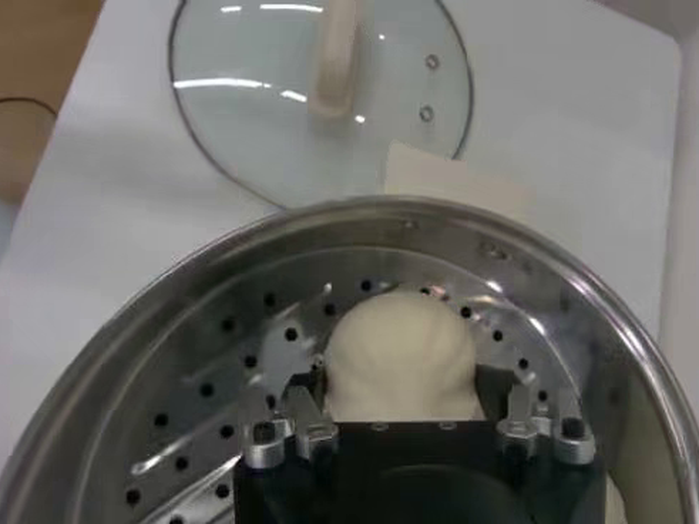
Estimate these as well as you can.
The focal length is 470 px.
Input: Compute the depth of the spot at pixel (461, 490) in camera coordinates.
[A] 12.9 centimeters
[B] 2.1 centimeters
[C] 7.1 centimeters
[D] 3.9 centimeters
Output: [A] 12.9 centimeters
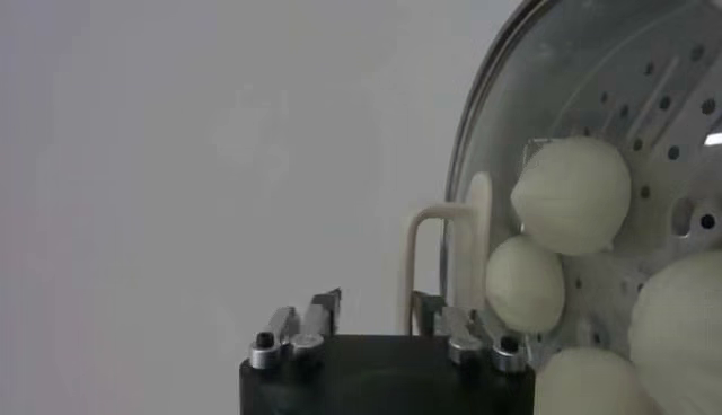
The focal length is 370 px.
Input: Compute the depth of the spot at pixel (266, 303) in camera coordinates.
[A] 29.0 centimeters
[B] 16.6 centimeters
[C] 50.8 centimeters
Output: [C] 50.8 centimeters
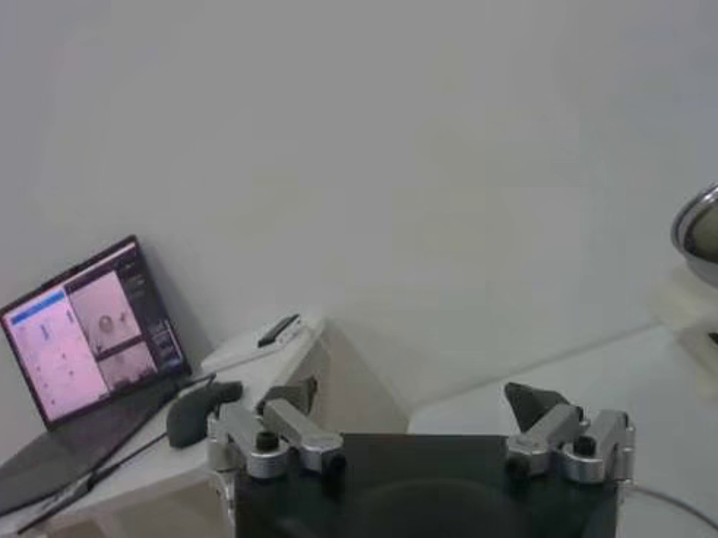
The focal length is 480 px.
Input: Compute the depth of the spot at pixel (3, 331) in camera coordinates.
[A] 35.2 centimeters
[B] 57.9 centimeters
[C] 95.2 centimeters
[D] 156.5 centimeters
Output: [C] 95.2 centimeters
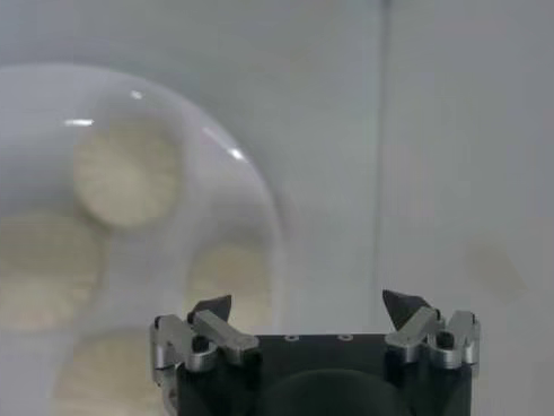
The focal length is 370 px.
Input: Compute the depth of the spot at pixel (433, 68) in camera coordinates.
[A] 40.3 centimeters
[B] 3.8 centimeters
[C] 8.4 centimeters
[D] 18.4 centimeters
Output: [A] 40.3 centimeters
